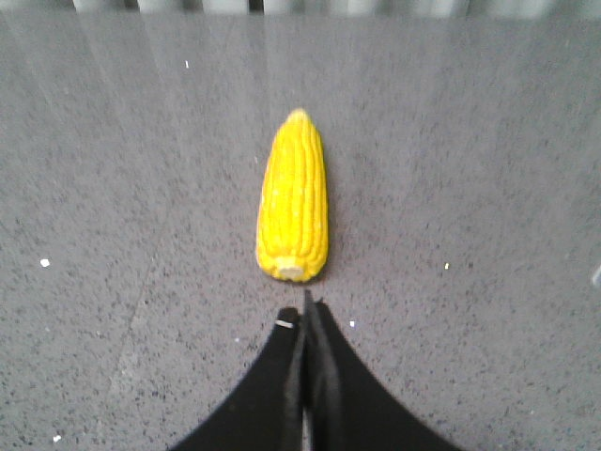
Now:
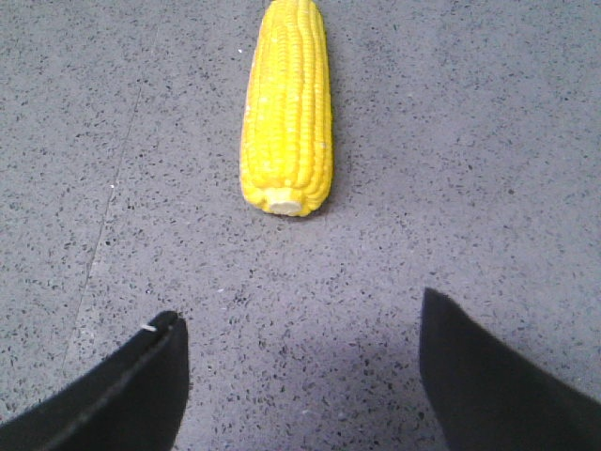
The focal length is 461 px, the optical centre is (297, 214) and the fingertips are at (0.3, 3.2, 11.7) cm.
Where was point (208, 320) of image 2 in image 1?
[226, 363]
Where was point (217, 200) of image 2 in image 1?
[235, 269]
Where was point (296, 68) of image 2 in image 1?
[300, 171]
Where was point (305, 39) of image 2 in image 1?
[307, 151]
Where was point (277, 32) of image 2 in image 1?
[286, 146]
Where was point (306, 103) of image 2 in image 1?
[307, 195]
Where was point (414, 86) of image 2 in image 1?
[392, 186]
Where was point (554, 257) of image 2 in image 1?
[507, 316]
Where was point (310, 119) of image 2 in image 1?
[310, 207]
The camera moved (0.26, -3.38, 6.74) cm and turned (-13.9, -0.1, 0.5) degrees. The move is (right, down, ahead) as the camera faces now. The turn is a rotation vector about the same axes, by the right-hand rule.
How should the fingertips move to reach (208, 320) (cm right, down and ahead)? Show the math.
Same point in image 1: (226, 363)
Lens distortion: small
Corrected for the turn = (226, 363) rotated by (13.9, 0.1, -0.5) degrees = (231, 247)
Shift in y = 247 − 320 = -73 px
Pixels from centre = 247 − 214 = 33 px
Depth = (focal length × move down − pixels from centre × move ahead) / shift = (461 × (-3.38) − 33 × 6.74) / (-73) = (-1558.18 − 222.42) / (-73) = -1780.6 / (-73) = 24.4 cm
Right of the camera = (x − centre x) × depth / focal length = (208 − 297) × 24.4 / 461 = -4.7 cm
Down from the camera = (y − centre y) × depth / focal length = (320 − 214) × 24.4 / 461 = 5.6 cm
Offset = (right, down, depth) − fingertips = (-4.7, 5.6, 24.4) − (0.3, 3.2, 11.7) = (-5.0, 2.4, 12.7) cm
Is that point where the fingertips would close? no
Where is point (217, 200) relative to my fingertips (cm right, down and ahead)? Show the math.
Same point in image 1: (235, 269)
Lens distortion: small
Corrected for the turn = (235, 269) rotated by (13.9, 0.1, -0.5) degrees = (236, 157)
Shift in y = 157 − 200 = -43 px
Pixels from centre = 157 − 214 = -57 px
Depth = (focal length × move down − pixels from centre × move ahead) / shift = (461 × (-3.38) − (-57) × 6.74) / (-43) = (-1558.18 − (-384.18)) / (-43) = -1174 / (-43) = 27.3 cm
Right of the camera = (x − centre x) × depth / focal length = (217 − 297) × 27.3 / 461 = -4.7 cm
Down from the camera = (y − centre y) × depth / focal length = (200 − 214) × 27.3 / 461 = -0.8 cm
Offset = (right, down, depth) − fingertips = (-4.7, -0.8, 27.3) − (0.3, 3.2, 11.7) = (-5.0, -4.0, 15.6) cm
Is that point where the fingertips would close? no
